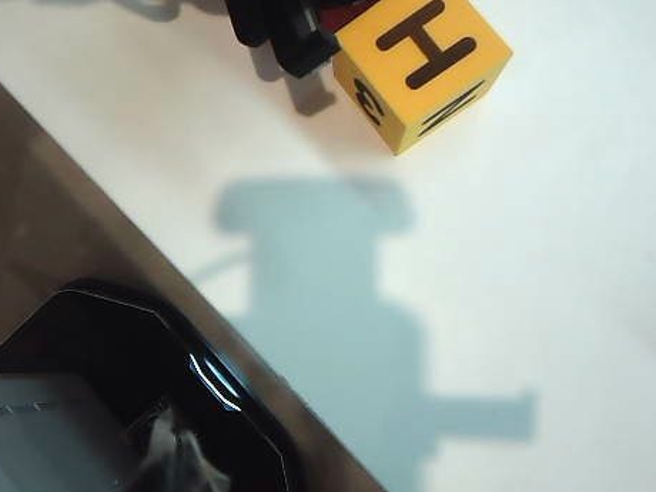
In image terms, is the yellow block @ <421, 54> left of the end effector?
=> no
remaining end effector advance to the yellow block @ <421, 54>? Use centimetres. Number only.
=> 19.0
